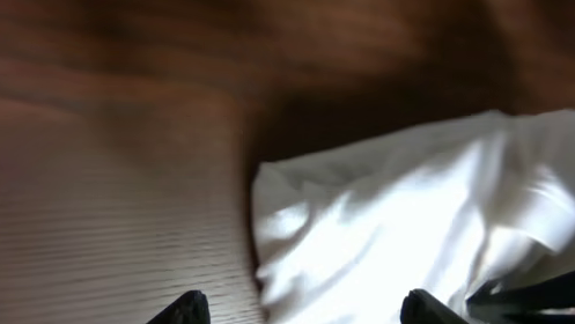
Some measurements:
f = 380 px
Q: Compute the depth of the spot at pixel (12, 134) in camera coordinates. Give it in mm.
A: I'd estimate 165 millimetres.
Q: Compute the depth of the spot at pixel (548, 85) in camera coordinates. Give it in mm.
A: I'd estimate 260 millimetres.
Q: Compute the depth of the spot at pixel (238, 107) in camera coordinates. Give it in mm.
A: I'd estimate 193 millimetres.
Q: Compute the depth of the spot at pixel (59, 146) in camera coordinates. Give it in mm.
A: I'd estimate 171 millimetres.
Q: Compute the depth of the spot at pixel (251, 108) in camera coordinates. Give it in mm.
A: I'd estimate 195 millimetres.
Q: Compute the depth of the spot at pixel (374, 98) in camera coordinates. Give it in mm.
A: I'd estimate 217 millimetres.
